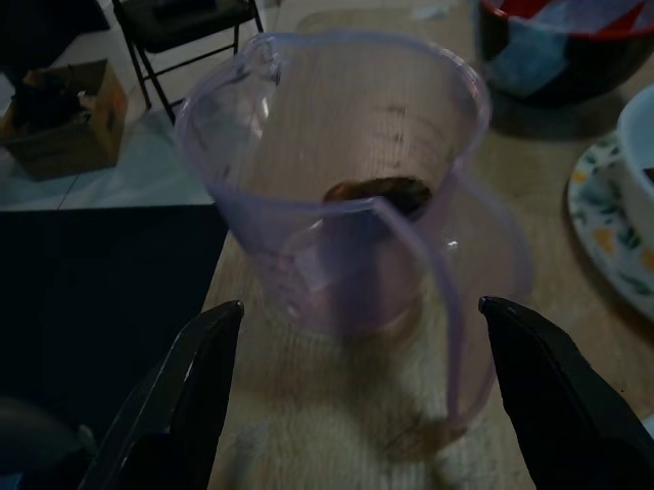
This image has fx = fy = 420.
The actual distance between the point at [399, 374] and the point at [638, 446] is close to 13.1 cm.
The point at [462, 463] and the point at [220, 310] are 12.4 cm apart.
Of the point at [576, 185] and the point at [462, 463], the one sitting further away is the point at [576, 185].
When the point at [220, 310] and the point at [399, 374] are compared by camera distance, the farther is the point at [399, 374].
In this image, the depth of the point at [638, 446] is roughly 6.1 cm.
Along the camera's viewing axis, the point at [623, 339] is 18.7 cm out.
